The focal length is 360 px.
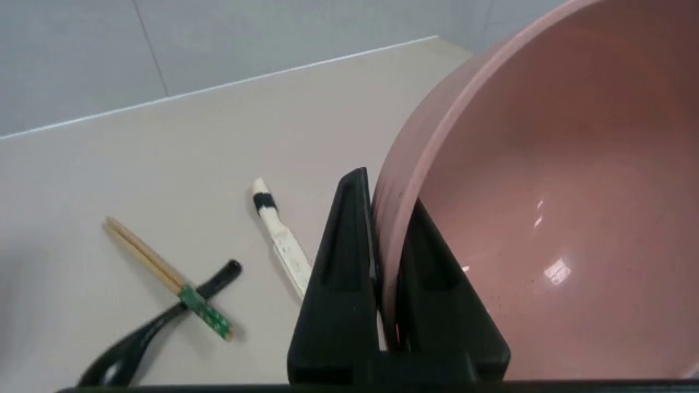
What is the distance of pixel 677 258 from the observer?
0.138 meters

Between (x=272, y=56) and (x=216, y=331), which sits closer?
(x=216, y=331)

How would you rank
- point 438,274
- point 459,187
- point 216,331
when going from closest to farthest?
point 438,274, point 459,187, point 216,331

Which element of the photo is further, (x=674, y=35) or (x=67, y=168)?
(x=67, y=168)

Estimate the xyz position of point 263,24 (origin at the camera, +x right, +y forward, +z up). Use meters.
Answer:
(-0.142, 0.619, 0.310)

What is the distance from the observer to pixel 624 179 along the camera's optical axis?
0.472 feet

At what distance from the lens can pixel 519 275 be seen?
151mm

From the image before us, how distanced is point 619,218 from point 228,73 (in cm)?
63.8

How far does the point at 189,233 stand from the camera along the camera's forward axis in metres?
0.396

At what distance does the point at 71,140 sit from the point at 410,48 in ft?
2.247

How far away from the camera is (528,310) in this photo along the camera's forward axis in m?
0.149

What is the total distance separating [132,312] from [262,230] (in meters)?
0.146

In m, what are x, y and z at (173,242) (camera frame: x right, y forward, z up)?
(-0.186, 0.384, -0.044)

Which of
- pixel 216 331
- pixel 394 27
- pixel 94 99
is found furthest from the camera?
pixel 394 27

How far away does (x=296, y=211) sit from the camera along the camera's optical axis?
17.01 inches

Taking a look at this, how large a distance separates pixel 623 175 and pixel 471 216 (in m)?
0.065

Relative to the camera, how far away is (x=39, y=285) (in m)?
0.337

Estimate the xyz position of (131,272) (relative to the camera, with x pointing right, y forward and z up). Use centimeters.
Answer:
(-21.2, 35.3, -7.0)

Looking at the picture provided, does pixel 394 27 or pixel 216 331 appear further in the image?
pixel 394 27

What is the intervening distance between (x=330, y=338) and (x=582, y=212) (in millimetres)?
136

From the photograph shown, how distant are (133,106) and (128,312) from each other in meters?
0.402

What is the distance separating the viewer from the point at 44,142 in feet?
1.654

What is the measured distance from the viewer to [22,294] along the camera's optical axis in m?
0.329
